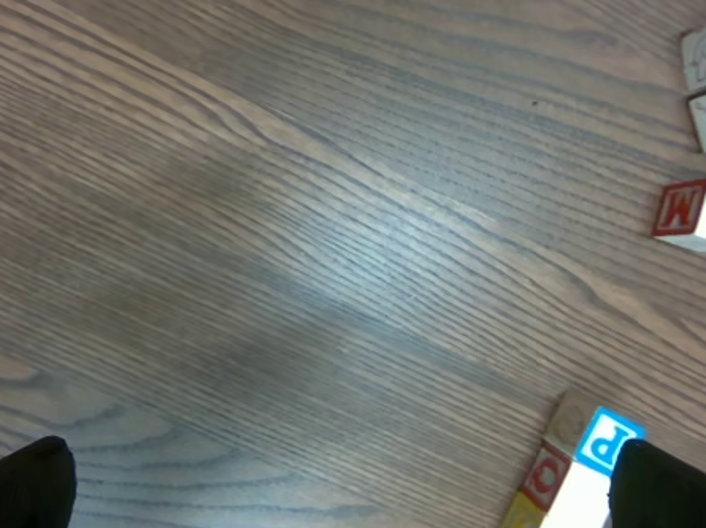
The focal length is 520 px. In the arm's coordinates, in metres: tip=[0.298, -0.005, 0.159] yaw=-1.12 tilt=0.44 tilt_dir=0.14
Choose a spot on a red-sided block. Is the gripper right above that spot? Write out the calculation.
Red-sided block: pixel (549, 468)
Where the gripper would land: (285, 342)
Gap right in the image ≈ 0.135 m
Gap up in the image ≈ -0.064 m
Image right, in the arm's axes = (cos(yaw), sin(yaw)) = (cos(-1.12), sin(-1.12)) = (0.436, -0.900)
Image up, in the arm's axes = (-sin(yaw), cos(yaw)) = (0.900, 0.436)
Move = gap right × image right + gap up × image up = 0.135 × (0.436, -0.900) + (-0.064) × (0.900, 0.436) = (0.001, -0.149) m
Target = tip + move = (0.298, -0.005) + (0.001, -0.149) = (0.299, -0.154) m
Length of the move = √(0.001² + (-0.149)²) = 0.149 m
Lined up (within 0.02 m)? 0.149 ≥ 0.02, so no
